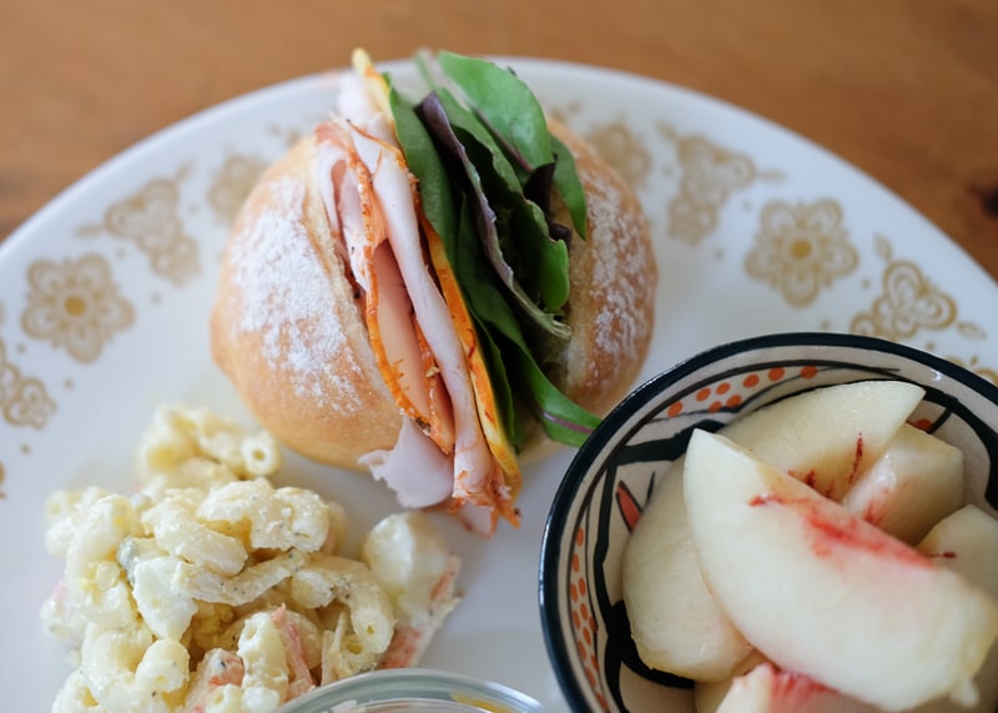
Operator: will need to grip the sandwich filling seen at 457,272, how wide is it
Use millimeters.
Robot: 45 mm
Operator: How long does the sliced ham seen at 413,320 measure from end to end in millimeters?
Robot: 90 mm
Operator: camera to the sliced ham seen at 413,320 distance pls
Use millimeters.
Robot: 272 mm
Operator: How long does the bread roll seen at 327,329 measure from end to end in millimeters?
Robot: 86 mm
Operator: How wide should I open the fingers to get around the sandwich seen at 436,286 in millimeters?
Robot: 83 mm
Operator: What's the span of the sandwich filling seen at 457,272 along its longest direction in millimeters?
Robot: 92 mm
Operator: How far does the camera sit from the sandwich seen at 436,286 in millimeters?
Robot: 266 mm
